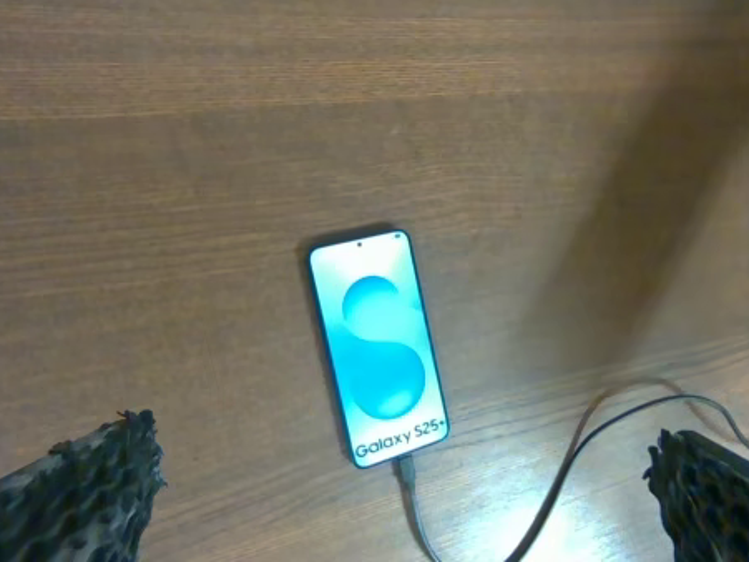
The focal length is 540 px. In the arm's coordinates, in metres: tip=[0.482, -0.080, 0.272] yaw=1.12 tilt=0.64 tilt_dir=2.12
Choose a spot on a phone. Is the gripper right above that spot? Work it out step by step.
Phone: pixel (366, 276)
Spot straight below the gripper: (255, 339)
Gap right in the image ≈ 0.071 m
Gap up in the image ≈ 0.043 m
Image right, in the arm's axes = (cos(yaw), sin(yaw)) = (cos(1.12), sin(1.12)) = (0.436, 0.900)
Image up, in the arm's axes = (-sin(yaw), cos(yaw)) = (-0.900, 0.436)
Move = gap right × image right + gap up × image up = 0.071 × (0.436, 0.900) + 0.043 × (-0.900, 0.436) = (-0.008, 0.083) m
New position = tip + move = (0.482, -0.080) + (-0.008, 0.083) = (0.474, 0.003) m
Distance to move = √((-0.008)² + 0.083²) = 0.083 m
Lined up (within 0.02 m)? 0.083 ≥ 0.02, so no
